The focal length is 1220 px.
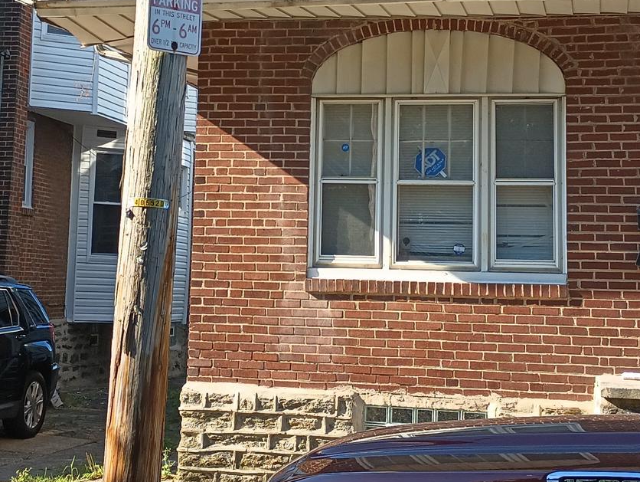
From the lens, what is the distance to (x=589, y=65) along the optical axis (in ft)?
30.6

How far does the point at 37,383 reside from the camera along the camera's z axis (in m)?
12.8

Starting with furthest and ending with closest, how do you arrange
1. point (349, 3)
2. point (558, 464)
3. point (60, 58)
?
point (60, 58) → point (349, 3) → point (558, 464)

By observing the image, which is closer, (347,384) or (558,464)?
(558,464)

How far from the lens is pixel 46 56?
18715 millimetres

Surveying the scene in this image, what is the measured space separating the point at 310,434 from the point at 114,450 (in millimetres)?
3893

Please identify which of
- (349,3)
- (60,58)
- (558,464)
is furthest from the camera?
(60,58)

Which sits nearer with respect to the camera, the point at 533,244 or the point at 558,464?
the point at 558,464

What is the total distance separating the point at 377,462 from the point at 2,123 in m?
15.4

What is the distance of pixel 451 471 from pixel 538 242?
6485mm

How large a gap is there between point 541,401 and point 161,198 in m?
4.41

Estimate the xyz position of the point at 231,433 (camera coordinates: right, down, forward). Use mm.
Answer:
(-678, 1459, 9567)

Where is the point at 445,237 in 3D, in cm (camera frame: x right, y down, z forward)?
(99, -3, 972)

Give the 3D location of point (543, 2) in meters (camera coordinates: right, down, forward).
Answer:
(1.61, -1.71, 8.70)

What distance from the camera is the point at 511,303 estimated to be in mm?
9389

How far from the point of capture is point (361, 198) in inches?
387

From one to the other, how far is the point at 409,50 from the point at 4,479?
4.70 metres

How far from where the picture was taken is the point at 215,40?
9860 millimetres

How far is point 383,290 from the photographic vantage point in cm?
954

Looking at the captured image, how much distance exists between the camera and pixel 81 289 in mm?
20244

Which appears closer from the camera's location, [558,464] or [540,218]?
[558,464]

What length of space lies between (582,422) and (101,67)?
16.1 meters

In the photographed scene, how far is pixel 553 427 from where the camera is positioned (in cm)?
390
